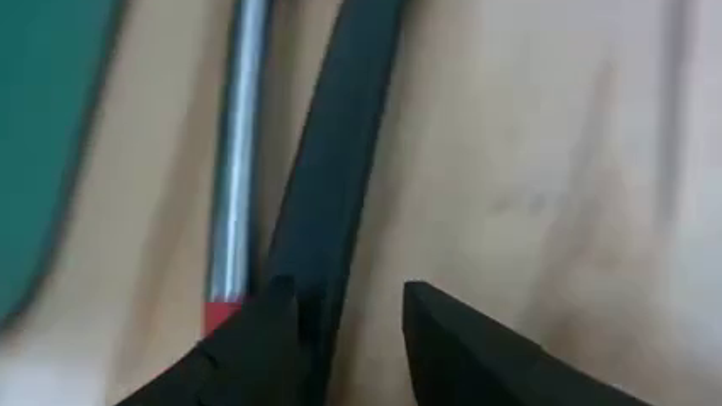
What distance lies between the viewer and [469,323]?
86 mm

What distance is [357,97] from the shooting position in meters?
0.136

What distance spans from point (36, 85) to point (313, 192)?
9.5 centimetres

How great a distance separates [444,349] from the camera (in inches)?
3.33

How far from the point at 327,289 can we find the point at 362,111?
0.045 metres

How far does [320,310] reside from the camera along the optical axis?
0.379 feet

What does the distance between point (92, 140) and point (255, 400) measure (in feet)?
0.480

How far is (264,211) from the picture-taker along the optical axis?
14.1cm

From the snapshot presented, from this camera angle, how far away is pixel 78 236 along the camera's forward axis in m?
0.168

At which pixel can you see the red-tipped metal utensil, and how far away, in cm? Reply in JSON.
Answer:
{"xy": [240, 150], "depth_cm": 14.2}

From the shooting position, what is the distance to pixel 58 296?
16.5 cm

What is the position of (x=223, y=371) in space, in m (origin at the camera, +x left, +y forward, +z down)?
(0.017, 0.066, 0.021)

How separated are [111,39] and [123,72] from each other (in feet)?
0.048

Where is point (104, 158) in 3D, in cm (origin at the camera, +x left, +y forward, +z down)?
(8.5, 17.4, -1.5)

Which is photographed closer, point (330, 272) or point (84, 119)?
point (330, 272)

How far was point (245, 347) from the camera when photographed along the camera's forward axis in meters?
0.074

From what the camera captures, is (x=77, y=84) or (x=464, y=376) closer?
(x=464, y=376)
